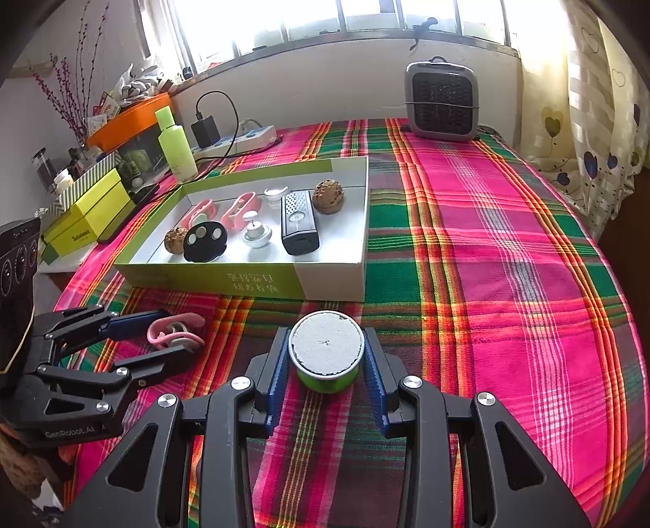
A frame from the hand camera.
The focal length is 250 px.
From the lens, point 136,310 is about 7.5 inches away.
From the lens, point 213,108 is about 21.1 inches away.
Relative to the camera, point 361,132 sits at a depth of 15.5 inches.
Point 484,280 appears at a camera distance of 5.8 inches.
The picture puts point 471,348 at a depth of 4.7 inches.
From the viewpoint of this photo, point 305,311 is 6.3 inches away.
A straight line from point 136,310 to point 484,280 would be 11.7 inches long.
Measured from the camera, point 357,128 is 16.2 inches away.
